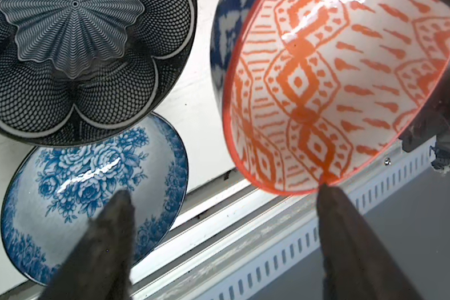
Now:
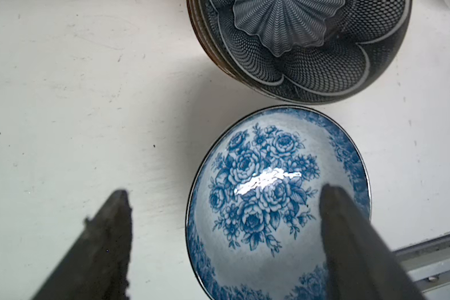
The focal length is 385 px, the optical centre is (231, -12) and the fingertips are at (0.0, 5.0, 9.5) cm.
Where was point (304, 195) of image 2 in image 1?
[137, 159]
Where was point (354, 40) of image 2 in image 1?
[149, 53]
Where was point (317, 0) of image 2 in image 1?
[117, 7]
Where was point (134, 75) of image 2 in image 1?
out of view
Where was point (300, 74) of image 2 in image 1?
[91, 102]
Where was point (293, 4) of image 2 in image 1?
[91, 15]
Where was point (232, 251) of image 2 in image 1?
[68, 225]
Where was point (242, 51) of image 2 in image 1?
[23, 89]
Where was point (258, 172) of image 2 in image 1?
[91, 151]
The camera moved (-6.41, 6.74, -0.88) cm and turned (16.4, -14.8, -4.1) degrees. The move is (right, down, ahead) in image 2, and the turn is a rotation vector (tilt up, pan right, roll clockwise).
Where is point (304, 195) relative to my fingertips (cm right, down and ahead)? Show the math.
Match in image 1: (137, 159)
Lens distortion: small
Without the rotation = (137, 159) rotated by (-16.4, 14.8, 4.1) degrees = (213, 300)
Shift in y = 300 - 195 = 105 px
Pixels from centre = 300 - (-12) = 312 px
Depth = (focal length * move down - pixels from centre * move ahead) / shift = (385 * 6.74 - 312 * (-0.88)) / 105 = (2594.9 - (-274.56)) / 105 = 2869.46 / 105 = 27.3 cm
Right of the camera: about 5.1 cm
Down from the camera: about 13.8 cm
From the fingertips = (right, down, depth) - fingertips = (5.1, 13.8, 27.3) - (0.0, 5.0, 9.5) = (5.1, 8.8, 17.8) cm
If I closed now, would that point be between the fingertips? no
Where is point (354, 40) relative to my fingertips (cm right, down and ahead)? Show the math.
Match in image 1: (149, 53)
Lens distortion: small
Without the rotation = (149, 53) rotated by (-16.4, 14.8, 4.1) degrees = (239, 170)
Shift in y = 170 - 40 = 130 px
Pixels from centre = 170 - (-12) = 182 px
Depth = (focal length * move down - pixels from centre * move ahead) / shift = (385 * 6.74 - 182 * (-0.88)) / 130 = (2594.9 - (-160.16)) / 130 = 2755.06 / 130 = 21.2 cm
Right of the camera: about 6.8 cm
Down from the camera: about 2.7 cm
From the fingertips = (right, down, depth) - fingertips = (6.8, 2.7, 21.2) - (0.0, 5.0, 9.5) = (6.8, -2.3, 11.7) cm
If I closed now, would that point be between the fingertips? no
